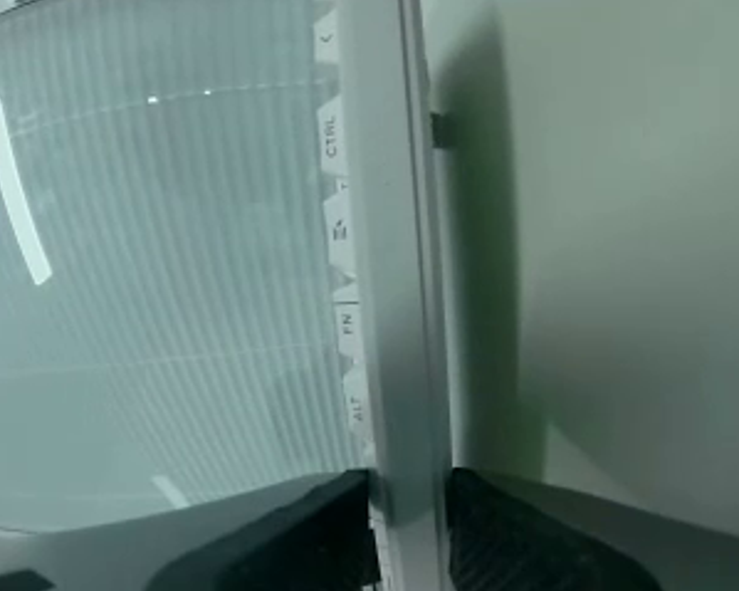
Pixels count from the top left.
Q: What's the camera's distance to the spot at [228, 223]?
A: 46.3 centimetres
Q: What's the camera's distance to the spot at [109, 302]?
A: 48.9 centimetres
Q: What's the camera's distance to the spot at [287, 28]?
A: 35.9 centimetres
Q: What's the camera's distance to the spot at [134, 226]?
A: 44.6 centimetres
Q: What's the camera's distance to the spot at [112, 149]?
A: 39.7 centimetres
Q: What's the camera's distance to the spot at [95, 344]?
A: 51.5 centimetres
